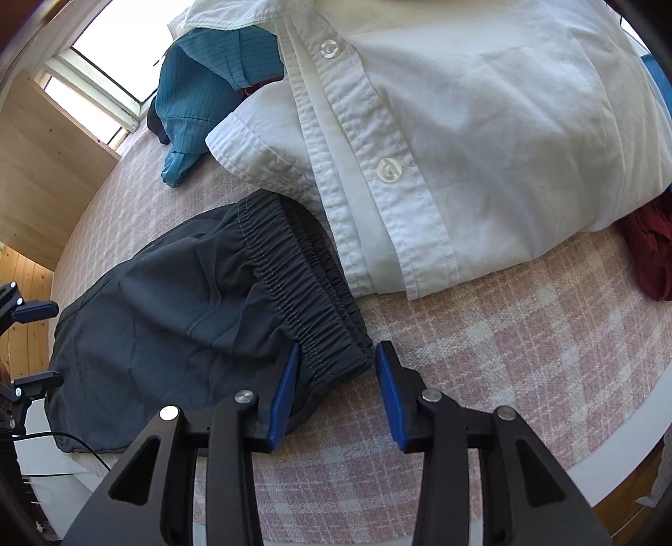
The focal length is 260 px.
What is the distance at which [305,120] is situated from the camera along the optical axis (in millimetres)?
104

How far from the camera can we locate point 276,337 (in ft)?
0.378

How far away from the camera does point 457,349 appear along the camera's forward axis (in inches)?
4.60

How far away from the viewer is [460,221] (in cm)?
10.0

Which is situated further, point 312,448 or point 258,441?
point 312,448

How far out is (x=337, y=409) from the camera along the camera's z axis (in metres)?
0.129

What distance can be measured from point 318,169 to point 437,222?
0.181ft

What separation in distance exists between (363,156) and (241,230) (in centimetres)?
7.3

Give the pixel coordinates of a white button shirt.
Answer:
[483, 147]

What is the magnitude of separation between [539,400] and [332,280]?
129 mm

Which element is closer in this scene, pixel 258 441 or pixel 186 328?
pixel 258 441

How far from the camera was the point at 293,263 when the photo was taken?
11.5 centimetres

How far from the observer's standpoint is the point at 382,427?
121 millimetres

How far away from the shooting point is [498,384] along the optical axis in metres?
0.106

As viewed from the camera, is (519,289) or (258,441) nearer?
(258,441)

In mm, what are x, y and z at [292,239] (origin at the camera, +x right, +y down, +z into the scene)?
(-21, -19, 118)

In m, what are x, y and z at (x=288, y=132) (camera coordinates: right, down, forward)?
(-0.023, -0.071, 0.108)

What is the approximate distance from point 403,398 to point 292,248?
79mm
